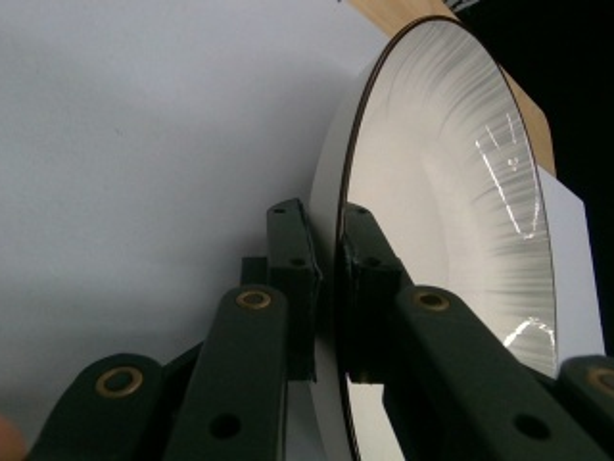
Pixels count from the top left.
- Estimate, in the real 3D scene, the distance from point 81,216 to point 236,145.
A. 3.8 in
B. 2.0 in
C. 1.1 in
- B
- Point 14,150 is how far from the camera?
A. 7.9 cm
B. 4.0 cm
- A
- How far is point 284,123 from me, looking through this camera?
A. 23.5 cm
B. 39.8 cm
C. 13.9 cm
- C
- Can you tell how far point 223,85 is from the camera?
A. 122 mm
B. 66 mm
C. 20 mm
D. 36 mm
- A
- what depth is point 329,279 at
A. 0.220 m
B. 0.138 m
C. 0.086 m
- C
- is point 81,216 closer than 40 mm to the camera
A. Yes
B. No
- B
